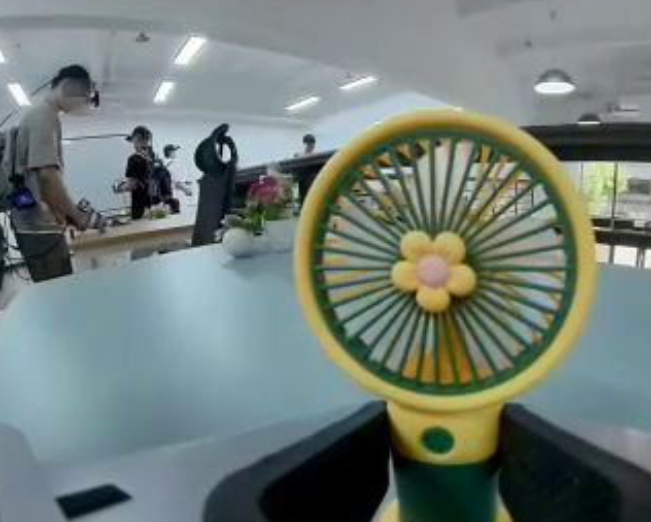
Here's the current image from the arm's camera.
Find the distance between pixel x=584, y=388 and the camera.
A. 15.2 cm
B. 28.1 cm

A. 15.2 cm

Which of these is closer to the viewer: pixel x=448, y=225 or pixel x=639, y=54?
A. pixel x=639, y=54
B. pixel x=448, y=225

B. pixel x=448, y=225

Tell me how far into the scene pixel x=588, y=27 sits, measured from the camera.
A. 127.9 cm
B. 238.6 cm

B. 238.6 cm

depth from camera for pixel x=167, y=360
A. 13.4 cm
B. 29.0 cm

B. 29.0 cm

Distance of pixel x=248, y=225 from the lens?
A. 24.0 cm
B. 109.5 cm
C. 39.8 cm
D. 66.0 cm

D. 66.0 cm

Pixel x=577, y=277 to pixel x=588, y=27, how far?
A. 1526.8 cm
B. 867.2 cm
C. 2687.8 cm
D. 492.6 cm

D. 492.6 cm

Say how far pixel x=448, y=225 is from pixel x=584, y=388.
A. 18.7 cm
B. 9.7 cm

A. 18.7 cm

